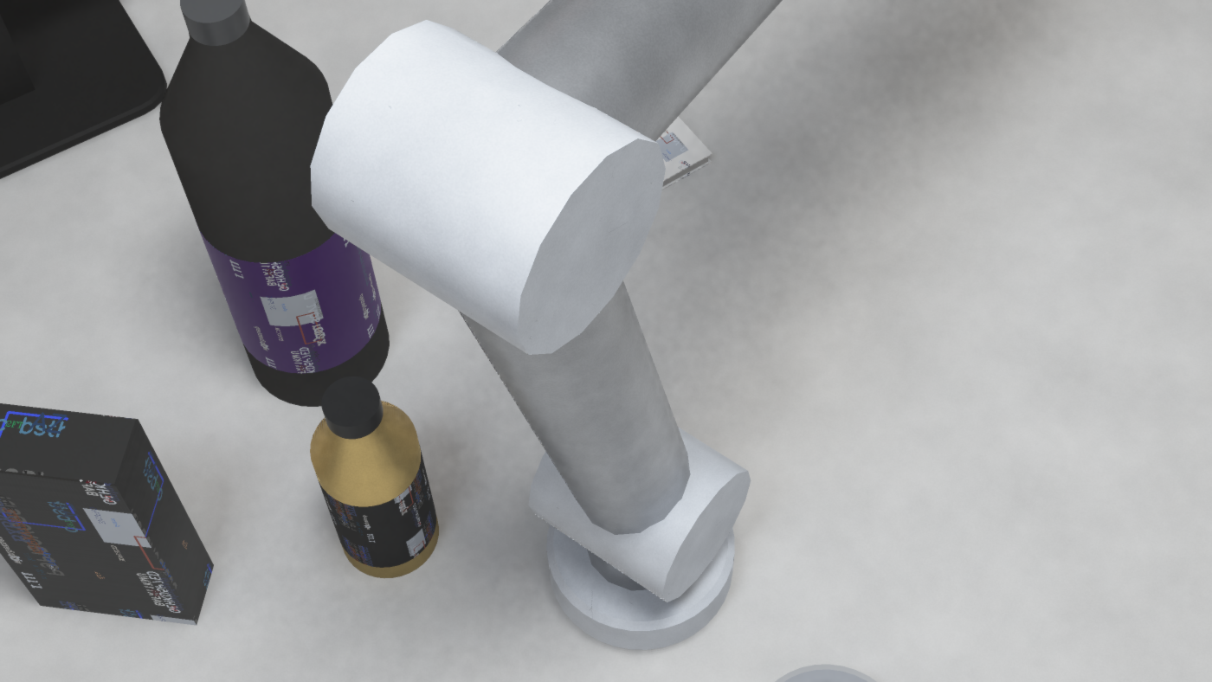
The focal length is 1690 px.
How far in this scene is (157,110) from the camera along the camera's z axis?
1.175 metres

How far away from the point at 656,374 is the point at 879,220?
0.398 meters

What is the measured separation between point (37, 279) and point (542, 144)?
2.204 ft

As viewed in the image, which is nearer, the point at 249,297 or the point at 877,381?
the point at 249,297

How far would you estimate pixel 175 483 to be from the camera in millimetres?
1018

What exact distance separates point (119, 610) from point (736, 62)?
1.818ft

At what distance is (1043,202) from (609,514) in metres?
0.440

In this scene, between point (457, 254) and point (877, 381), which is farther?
point (877, 381)

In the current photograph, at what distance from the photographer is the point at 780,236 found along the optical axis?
1.105 meters

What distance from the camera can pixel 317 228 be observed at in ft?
2.974

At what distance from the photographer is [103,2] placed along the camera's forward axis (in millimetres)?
1218

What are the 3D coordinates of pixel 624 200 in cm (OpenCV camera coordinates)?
(0.6, -4.6, 55.5)

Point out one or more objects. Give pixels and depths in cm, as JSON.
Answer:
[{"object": "bottle", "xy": [261, 208], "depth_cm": 87.3}]

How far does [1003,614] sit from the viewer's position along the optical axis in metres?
0.961

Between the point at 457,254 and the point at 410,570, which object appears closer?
the point at 457,254

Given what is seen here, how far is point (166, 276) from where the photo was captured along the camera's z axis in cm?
110.0

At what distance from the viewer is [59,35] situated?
3.941 feet

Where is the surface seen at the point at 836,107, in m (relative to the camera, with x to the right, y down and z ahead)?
(0.159, -0.160, 1.162)
